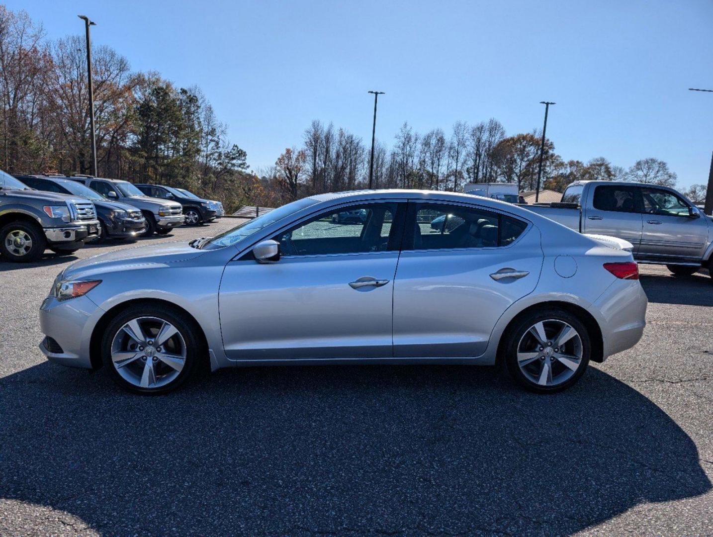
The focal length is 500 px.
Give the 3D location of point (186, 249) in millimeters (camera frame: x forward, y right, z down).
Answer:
(4066, -1381, -151)

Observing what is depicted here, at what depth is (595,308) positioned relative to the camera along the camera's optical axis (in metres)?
3.91

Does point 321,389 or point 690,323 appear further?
point 690,323

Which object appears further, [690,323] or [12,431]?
[690,323]

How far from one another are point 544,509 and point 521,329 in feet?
5.19

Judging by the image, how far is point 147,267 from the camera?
12.2 ft

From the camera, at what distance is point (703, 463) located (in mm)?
3018

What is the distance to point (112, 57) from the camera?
4656 cm

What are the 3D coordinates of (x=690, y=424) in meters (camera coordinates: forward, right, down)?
(3.55, 2.37, 1.10)

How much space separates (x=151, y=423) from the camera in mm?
3328

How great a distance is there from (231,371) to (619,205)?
8891 mm

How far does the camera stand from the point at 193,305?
3.64 m

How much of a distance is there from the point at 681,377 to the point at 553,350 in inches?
60.0

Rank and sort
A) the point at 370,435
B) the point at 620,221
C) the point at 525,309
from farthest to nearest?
the point at 620,221 > the point at 525,309 > the point at 370,435

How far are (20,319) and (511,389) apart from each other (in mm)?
5414

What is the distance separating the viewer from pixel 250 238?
3.82 m

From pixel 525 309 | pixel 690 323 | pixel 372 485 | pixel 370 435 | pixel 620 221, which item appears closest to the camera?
pixel 372 485

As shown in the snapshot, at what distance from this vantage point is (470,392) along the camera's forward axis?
4051mm

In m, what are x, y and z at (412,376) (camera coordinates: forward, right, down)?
(4.38, 0.49, 0.94)

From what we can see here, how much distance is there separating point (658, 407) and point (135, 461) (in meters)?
3.70

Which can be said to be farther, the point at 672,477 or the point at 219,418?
the point at 219,418

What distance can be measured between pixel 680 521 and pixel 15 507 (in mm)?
3223

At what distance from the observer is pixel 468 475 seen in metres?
2.81
